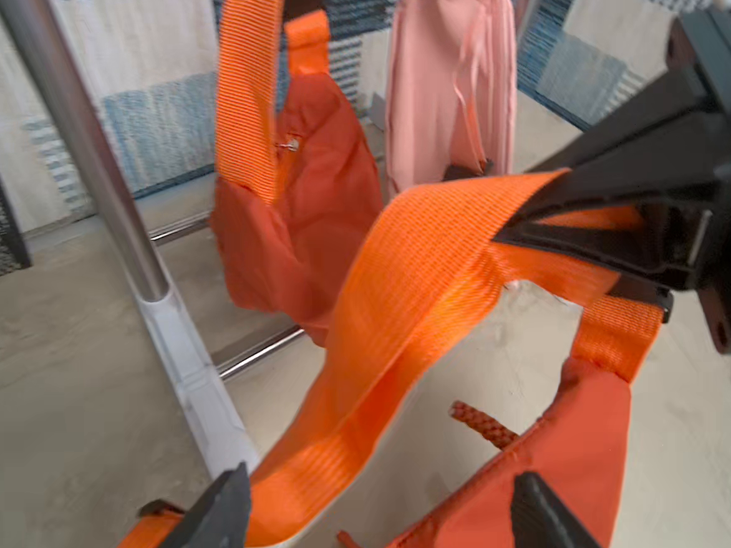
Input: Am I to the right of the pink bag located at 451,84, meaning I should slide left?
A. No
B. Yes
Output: A.
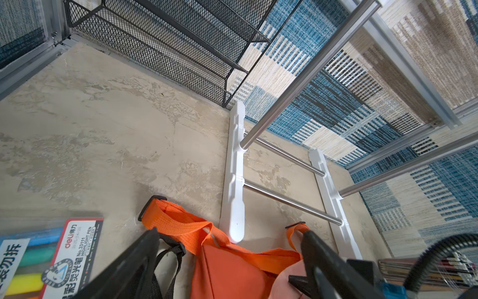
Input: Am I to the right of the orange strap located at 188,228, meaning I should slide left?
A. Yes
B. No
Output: A.
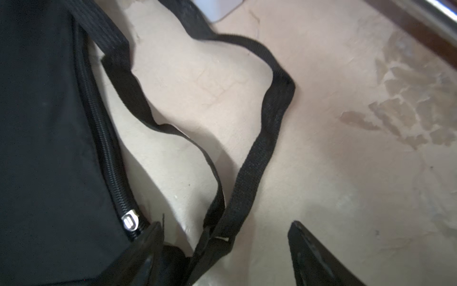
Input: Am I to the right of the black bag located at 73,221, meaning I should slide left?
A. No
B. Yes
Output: B.
